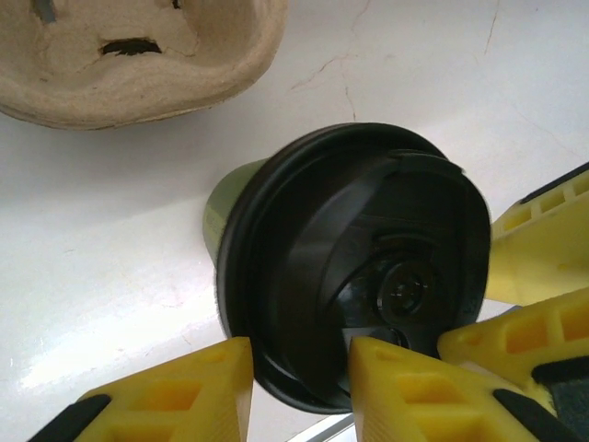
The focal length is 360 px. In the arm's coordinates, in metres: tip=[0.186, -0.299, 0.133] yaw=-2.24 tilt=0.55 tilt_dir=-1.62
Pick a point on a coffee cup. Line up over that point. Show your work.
Coffee cup: at (350, 267)
Spot straight below the gripper: (301, 355)
Error right in the image ≈ 0.011 m
Error up in the image ≈ 0.024 m
Image right, in the arm's axes = (cos(yaw), sin(yaw)) = (cos(-2.24), sin(-2.24)) = (-0.620, -0.784)
Image up, in the arm's axes = (-sin(yaw), cos(yaw)) = (0.784, -0.620)
Move = error right * image right + error up * image up = 0.011 * (-0.620, -0.784) + 0.024 * (0.784, -0.620) = (0.012, -0.024) m
Target = tip + move = (0.186, -0.299) + (0.012, -0.024) = (0.198, -0.323) m
Length of the move = sqrt(0.012^2 + (-0.024)^2) = 0.027 m
Lined up before the move (within 0.02 m)? 0.027 >= 0.02, so no
